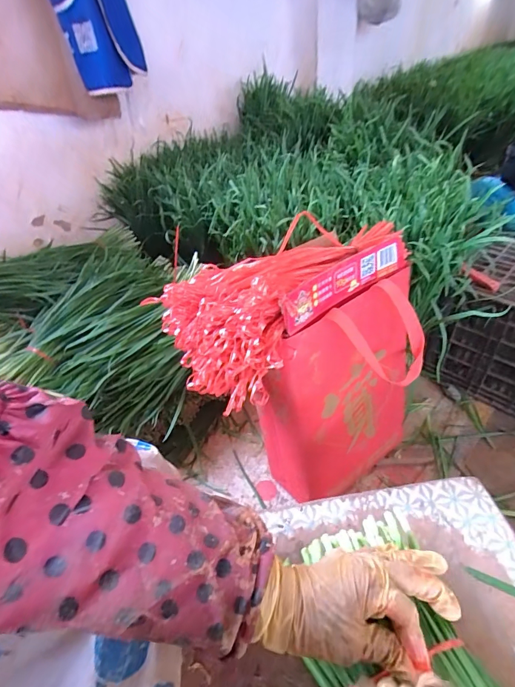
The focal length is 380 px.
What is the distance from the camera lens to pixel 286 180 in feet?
2.99

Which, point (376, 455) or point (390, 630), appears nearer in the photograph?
point (390, 630)

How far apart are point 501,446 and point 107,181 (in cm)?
124.5

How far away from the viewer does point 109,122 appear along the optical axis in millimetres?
1057

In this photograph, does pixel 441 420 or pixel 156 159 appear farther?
pixel 156 159

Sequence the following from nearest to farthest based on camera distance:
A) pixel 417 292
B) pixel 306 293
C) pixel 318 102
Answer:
pixel 306 293 → pixel 417 292 → pixel 318 102

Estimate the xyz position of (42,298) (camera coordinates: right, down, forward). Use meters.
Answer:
(-0.511, -0.107, 0.893)

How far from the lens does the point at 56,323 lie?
807mm

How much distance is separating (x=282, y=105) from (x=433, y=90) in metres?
0.81

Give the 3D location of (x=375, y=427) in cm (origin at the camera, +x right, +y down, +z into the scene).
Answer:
(22.5, 16.0, 71.6)

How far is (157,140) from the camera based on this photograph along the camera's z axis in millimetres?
1150

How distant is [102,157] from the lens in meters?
1.10

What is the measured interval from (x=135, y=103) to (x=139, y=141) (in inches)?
5.42

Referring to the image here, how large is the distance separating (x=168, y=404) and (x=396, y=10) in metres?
2.03

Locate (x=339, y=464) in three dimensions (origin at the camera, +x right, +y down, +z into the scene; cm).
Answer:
(14.6, 21.6, 66.8)

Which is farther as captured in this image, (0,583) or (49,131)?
(49,131)

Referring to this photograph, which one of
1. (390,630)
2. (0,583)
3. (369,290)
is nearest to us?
(0,583)

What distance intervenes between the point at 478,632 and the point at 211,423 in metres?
0.64

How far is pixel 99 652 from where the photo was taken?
268 mm

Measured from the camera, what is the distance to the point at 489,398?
874 mm

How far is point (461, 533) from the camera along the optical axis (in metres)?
0.43

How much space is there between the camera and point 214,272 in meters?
0.54

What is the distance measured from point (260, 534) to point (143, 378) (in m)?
0.52
